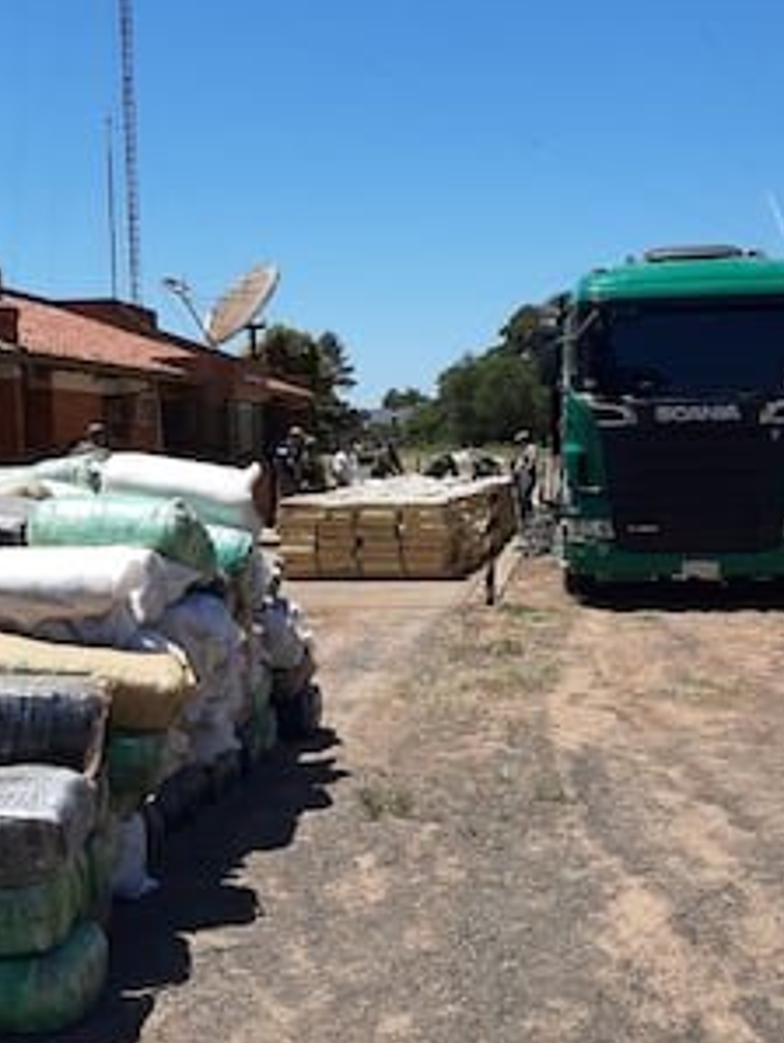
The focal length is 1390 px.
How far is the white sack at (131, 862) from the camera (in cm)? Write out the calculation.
Endpoints: (123, 819), (136, 900)
Real size ≈ 29.4 cm
Size in pixels = √((136 - 123)² + (900 - 819)²) = 82 px
Depth = focal length · real size / size in pixels = 1390 · 29.4 / 82 = 498.4 cm
